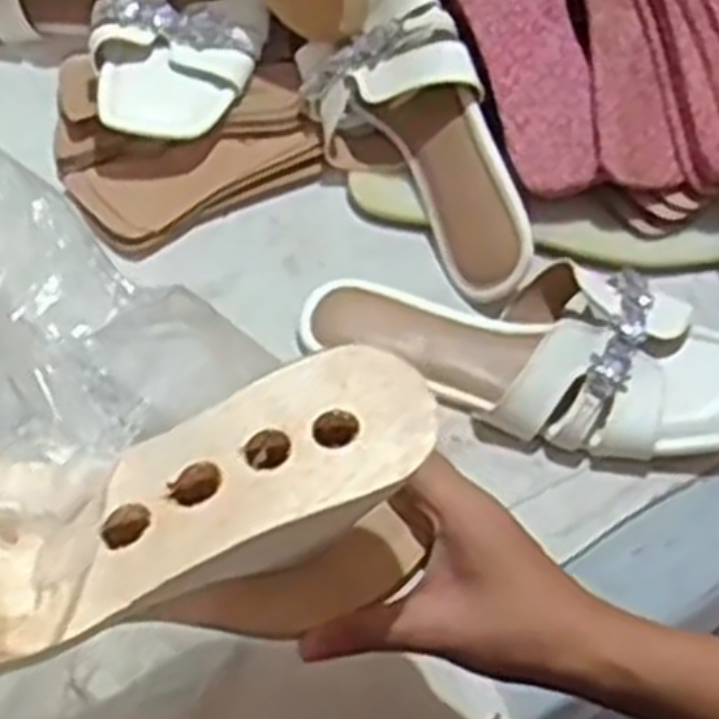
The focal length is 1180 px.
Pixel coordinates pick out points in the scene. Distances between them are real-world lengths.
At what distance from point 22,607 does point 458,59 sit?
1.342ft

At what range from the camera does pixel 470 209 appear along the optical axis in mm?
672

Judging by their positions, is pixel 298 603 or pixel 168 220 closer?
pixel 298 603

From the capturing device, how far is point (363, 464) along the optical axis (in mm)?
404

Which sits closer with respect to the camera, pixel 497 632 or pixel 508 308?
pixel 497 632

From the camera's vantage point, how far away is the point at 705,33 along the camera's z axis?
66.7 cm

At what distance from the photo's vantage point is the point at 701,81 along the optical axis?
66.8 centimetres

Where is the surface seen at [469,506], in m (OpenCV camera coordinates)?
(0.042, 0.057, 0.459)

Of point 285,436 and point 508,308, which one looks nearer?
point 285,436

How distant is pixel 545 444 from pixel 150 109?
302mm

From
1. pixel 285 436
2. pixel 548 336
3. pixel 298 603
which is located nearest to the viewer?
pixel 285 436

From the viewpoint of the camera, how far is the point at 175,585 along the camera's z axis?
398 millimetres

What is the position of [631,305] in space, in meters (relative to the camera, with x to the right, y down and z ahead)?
(0.143, -0.028, 0.636)

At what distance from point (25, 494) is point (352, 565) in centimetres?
13.2

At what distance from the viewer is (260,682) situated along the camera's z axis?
55.6 centimetres

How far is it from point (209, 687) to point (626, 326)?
0.285m

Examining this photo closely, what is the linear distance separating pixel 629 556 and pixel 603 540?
1.5cm

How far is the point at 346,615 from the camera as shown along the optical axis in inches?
17.74

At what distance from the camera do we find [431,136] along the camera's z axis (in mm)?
681

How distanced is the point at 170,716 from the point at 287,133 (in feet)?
1.164

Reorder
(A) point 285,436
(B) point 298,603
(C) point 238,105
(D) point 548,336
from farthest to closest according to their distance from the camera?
(C) point 238,105 > (D) point 548,336 > (B) point 298,603 > (A) point 285,436

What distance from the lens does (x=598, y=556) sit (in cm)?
61.1

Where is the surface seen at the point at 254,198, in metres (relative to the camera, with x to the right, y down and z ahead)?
(-0.064, -0.097, 0.709)
